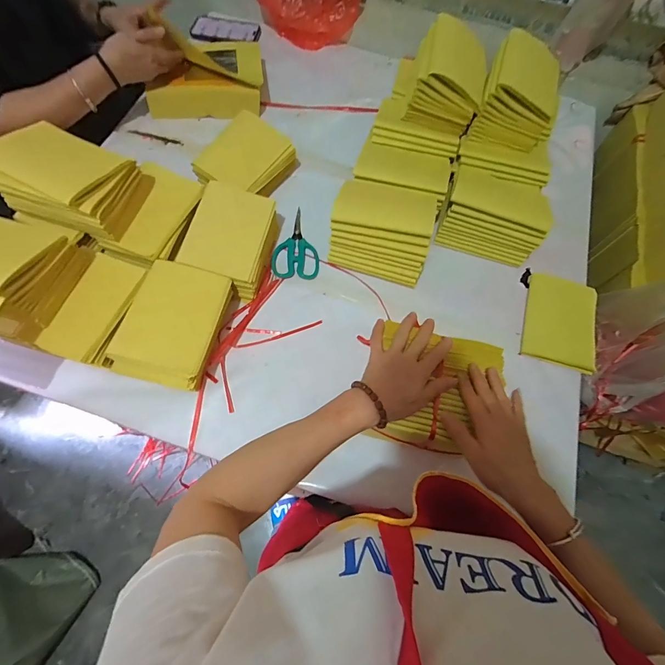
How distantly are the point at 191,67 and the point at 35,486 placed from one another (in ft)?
4.839

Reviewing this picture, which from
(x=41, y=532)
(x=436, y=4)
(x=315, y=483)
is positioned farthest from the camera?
(x=41, y=532)

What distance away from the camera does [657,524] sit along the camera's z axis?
1335 mm

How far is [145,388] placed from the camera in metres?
0.533

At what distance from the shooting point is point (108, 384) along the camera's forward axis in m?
0.519

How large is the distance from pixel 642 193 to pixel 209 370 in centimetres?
86.7

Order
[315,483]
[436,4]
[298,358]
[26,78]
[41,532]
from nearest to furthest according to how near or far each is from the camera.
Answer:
[315,483] < [298,358] < [26,78] < [436,4] < [41,532]

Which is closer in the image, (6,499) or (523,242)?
(523,242)

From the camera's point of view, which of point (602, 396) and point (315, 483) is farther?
point (602, 396)

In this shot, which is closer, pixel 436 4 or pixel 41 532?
pixel 436 4

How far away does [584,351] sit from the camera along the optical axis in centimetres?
59.5

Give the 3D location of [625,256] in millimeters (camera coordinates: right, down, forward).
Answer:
(575, -149, 689)

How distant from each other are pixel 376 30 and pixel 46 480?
1.820 metres

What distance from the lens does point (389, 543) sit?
0.795 ft

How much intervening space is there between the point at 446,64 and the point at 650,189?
44.2 centimetres

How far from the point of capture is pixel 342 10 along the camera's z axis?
0.827 m

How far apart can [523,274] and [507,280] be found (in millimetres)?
36

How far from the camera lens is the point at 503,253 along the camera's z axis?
63.3 centimetres

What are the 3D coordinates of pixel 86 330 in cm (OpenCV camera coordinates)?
(-36.8, -0.4, 52.6)

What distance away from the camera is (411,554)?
0.240 meters

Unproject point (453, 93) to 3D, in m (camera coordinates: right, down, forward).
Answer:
(0.209, -0.413, 0.608)

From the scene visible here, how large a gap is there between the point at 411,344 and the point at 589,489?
144.7cm

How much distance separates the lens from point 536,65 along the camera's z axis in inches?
23.74
